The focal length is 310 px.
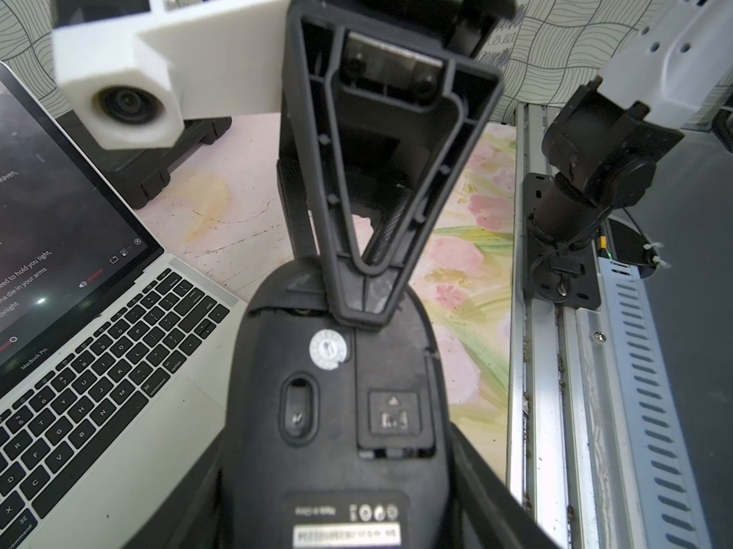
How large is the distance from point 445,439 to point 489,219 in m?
0.380

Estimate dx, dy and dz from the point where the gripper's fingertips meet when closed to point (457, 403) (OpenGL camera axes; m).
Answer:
(0.088, -0.058, -0.188)

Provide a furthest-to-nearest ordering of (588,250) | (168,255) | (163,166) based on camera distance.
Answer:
(163,166) > (588,250) > (168,255)

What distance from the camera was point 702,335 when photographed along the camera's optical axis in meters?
0.334

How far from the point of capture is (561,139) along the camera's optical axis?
309 millimetres

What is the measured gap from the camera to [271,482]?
6.6 centimetres

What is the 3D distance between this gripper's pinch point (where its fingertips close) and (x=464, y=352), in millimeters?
240

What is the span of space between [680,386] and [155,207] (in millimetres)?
601

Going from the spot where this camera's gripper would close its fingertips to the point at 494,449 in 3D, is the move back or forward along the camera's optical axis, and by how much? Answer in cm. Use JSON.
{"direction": "forward", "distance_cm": 17.0}

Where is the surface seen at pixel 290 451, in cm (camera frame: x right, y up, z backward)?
(-1.7, -3.7, -6.9)

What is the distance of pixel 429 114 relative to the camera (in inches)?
3.68

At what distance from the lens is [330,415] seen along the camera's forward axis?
74mm

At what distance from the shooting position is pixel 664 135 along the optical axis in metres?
0.264

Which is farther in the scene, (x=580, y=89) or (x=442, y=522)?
(x=580, y=89)

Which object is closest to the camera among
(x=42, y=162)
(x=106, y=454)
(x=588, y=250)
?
(x=106, y=454)

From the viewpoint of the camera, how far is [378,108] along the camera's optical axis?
0.092m

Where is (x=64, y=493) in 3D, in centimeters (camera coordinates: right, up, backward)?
(-22.8, -15.5, -21.4)

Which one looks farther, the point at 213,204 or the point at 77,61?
the point at 213,204

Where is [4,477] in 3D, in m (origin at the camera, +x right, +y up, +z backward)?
(-0.281, -0.148, -0.215)

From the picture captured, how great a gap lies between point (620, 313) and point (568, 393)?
0.364 feet

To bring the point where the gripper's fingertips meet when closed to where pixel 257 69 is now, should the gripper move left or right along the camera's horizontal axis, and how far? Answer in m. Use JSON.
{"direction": "left", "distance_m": 0.032}

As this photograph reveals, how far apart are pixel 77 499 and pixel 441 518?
29.1 cm

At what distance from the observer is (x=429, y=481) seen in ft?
0.248

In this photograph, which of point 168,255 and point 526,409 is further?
point 168,255

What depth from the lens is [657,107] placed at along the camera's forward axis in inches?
9.83

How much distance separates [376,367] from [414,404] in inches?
0.50

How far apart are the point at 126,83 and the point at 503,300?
35.1 centimetres
